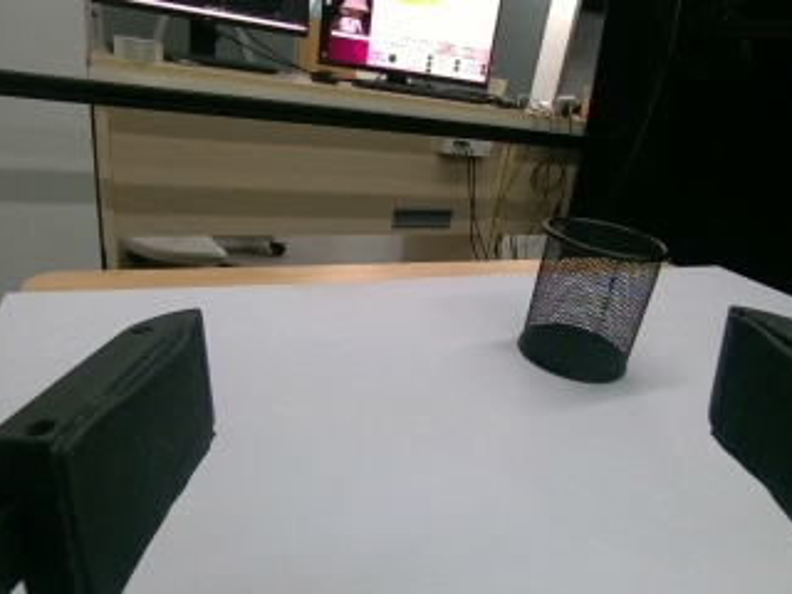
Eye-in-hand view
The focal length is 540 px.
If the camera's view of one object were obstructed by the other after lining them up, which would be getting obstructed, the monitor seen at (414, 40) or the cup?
the monitor
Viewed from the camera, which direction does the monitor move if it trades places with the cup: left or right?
right
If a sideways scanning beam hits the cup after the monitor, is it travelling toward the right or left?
right
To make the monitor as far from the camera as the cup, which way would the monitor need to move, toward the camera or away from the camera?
toward the camera
